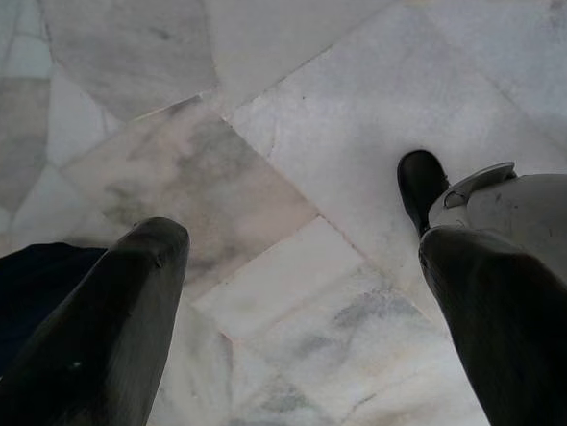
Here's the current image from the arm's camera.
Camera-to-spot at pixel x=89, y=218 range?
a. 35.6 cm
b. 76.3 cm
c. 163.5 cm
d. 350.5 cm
b

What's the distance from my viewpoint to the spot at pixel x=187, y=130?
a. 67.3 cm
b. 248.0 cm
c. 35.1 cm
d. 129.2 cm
a

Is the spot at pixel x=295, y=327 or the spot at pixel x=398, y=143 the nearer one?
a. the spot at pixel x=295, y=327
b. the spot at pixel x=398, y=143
b

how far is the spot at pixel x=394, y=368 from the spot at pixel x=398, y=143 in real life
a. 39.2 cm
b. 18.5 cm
a

